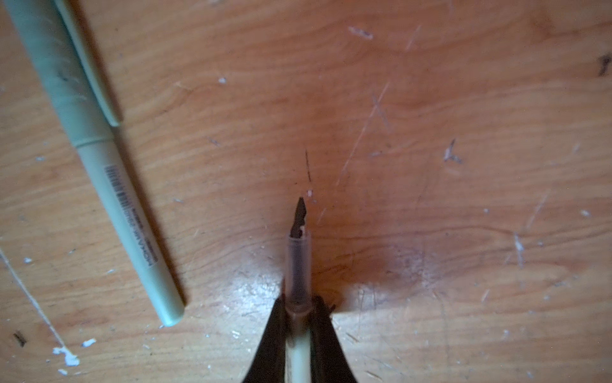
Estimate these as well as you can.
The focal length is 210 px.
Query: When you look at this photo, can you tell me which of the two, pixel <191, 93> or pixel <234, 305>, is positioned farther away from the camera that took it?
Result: pixel <234, 305>
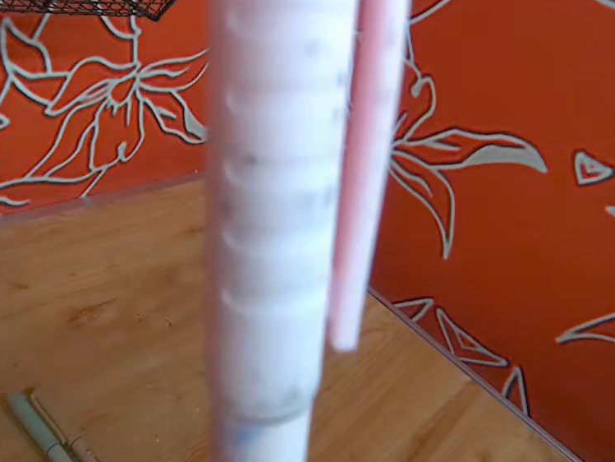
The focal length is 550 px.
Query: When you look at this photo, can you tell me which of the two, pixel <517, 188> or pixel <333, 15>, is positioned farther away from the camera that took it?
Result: pixel <517, 188>
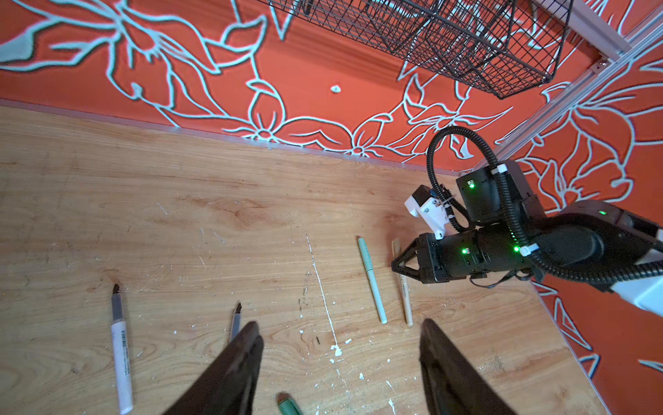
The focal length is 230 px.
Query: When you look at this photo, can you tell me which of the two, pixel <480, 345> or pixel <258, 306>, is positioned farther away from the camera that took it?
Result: pixel <480, 345>
